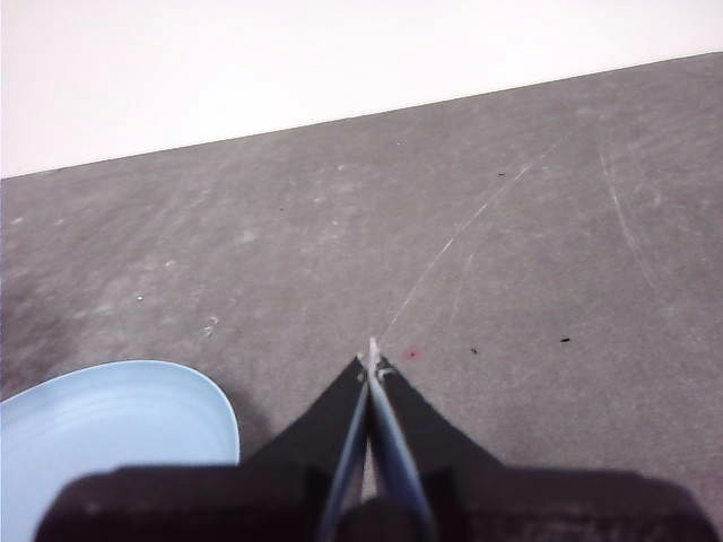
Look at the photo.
Input: what depth is the surface at (x=167, y=286) at
(Unit: millimeters)
Output: It's about 438 millimetres away.
Input: Can you tell how far the surface at (x=425, y=235) is from the camera, in millimeters?
Output: Close to 430 millimetres.
Input: At what distance from the camera does the surface at (x=354, y=268) appear, in millimeters?
Output: The camera is 408 millimetres from the surface at (x=354, y=268).
Input: Of the two, the surface at (x=660, y=433) and the surface at (x=313, y=445), which is closest to the camera?
Output: The surface at (x=313, y=445) is closer to the camera.
Input: between the surface at (x=294, y=381) and the surface at (x=163, y=321) which is further from camera
Output: The surface at (x=163, y=321), it's more distant.
Input: distance from the surface at (x=167, y=286) to the surface at (x=425, y=235), in millimeters?
Output: roughly 224 millimetres
